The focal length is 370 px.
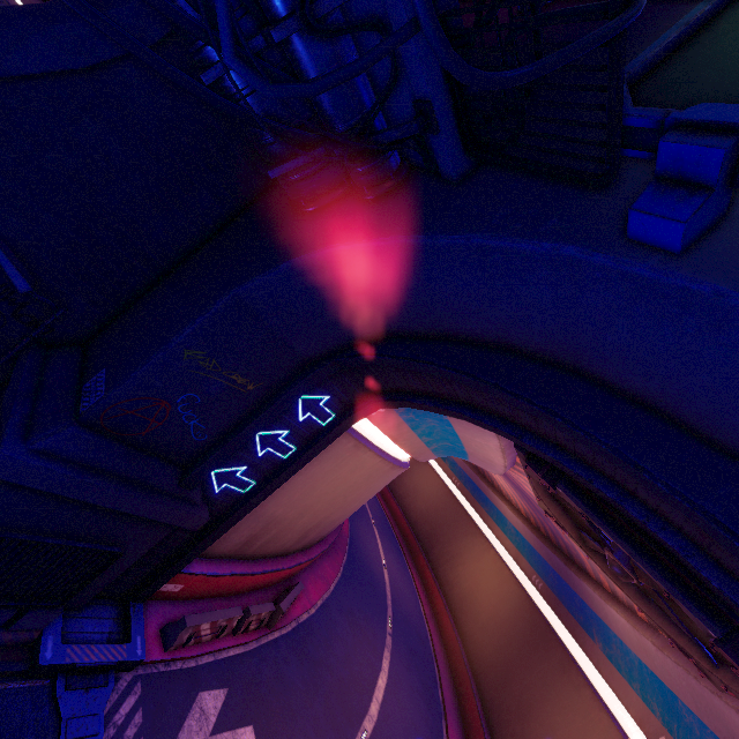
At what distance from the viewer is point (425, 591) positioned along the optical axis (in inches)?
1369

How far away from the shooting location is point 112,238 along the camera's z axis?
26.4ft

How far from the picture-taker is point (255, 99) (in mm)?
5641

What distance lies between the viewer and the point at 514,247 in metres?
4.43

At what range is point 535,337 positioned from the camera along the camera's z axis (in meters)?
5.72

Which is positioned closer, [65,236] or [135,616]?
[65,236]

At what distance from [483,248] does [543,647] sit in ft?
92.9

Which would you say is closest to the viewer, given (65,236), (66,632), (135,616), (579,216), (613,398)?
(579,216)

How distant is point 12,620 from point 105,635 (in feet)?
8.26

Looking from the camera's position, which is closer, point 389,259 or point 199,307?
point 389,259

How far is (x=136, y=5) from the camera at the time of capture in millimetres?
6168

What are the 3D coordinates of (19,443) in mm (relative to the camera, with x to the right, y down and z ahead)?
(-5935, 1261, 6258)

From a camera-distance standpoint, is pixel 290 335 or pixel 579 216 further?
pixel 290 335

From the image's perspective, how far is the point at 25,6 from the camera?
5.82 meters

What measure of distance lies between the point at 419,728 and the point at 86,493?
20638 mm

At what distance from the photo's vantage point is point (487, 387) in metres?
6.46

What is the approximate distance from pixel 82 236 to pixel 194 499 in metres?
6.33

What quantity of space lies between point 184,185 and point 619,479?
10.4 meters

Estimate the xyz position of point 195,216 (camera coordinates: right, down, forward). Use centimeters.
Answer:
(-403, -355, 857)

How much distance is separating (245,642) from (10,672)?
7.04 m

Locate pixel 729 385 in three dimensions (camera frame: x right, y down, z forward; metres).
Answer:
(3.56, 0.15, 3.66)

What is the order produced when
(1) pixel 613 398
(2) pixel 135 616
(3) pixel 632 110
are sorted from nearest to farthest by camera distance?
(3) pixel 632 110
(1) pixel 613 398
(2) pixel 135 616

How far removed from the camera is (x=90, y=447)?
711 centimetres
